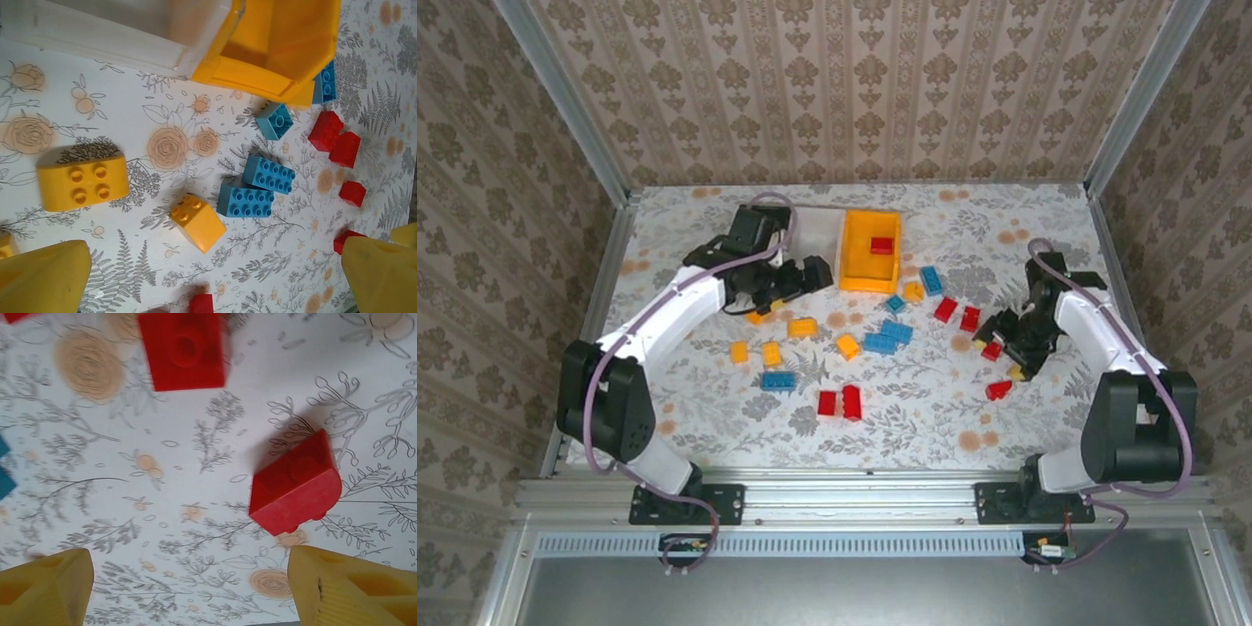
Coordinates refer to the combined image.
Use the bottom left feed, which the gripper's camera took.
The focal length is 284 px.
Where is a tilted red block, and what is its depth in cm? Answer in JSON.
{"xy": [294, 484], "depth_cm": 12.7}
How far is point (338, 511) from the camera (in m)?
0.163
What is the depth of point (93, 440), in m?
0.182
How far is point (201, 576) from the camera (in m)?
0.237
